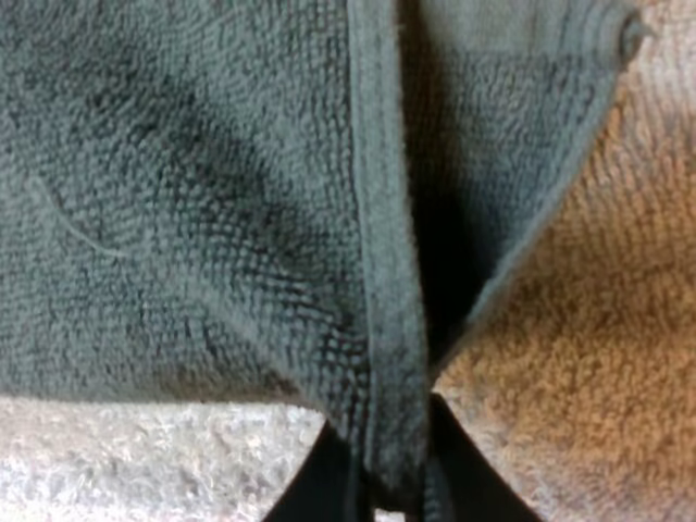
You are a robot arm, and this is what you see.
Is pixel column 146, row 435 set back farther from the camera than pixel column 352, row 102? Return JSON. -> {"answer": true}
